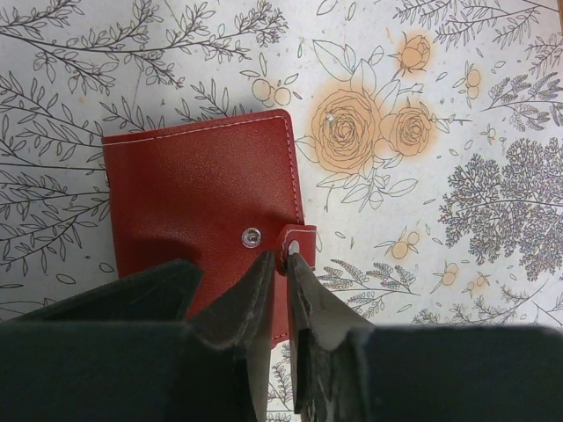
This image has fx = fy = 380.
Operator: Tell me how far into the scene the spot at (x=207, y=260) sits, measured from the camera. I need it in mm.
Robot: About 159 mm.
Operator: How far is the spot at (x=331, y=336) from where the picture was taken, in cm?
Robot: About 7.0 cm.
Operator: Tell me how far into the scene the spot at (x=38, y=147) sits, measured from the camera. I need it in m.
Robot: About 0.140 m.
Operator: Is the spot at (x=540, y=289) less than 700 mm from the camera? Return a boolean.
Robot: True
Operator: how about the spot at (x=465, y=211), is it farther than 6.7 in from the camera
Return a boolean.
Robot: True
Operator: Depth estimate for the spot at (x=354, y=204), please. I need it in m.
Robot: About 0.201 m.
